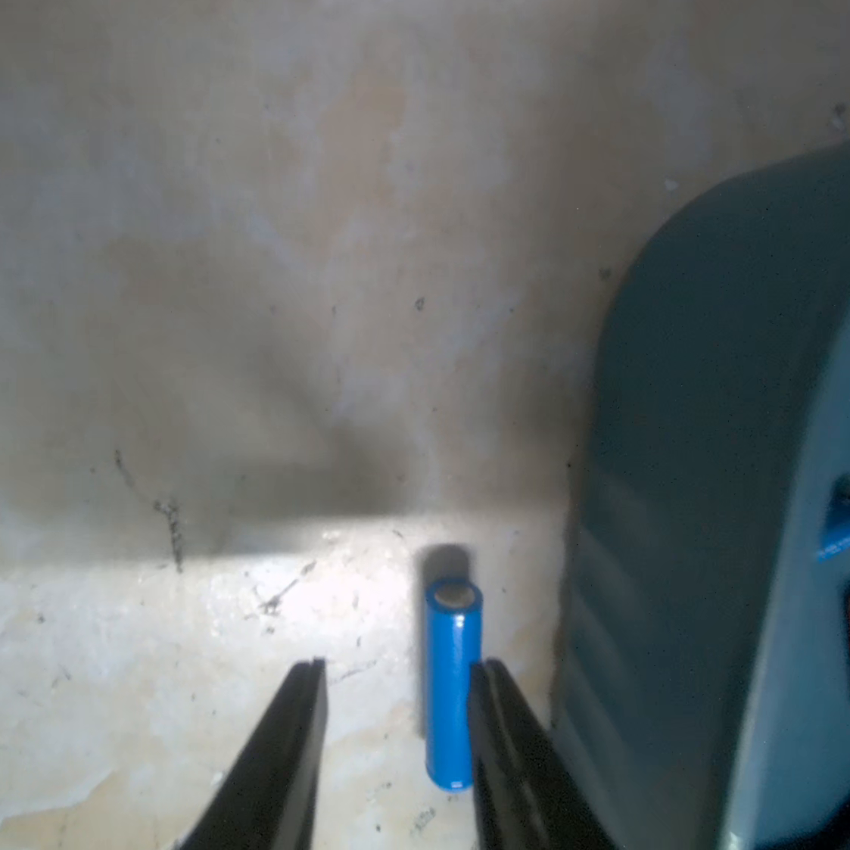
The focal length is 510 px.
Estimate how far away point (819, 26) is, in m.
0.115
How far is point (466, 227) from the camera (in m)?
0.109
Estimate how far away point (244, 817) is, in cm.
6.1
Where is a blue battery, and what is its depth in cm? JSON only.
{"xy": [447, 680], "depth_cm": 11.9}
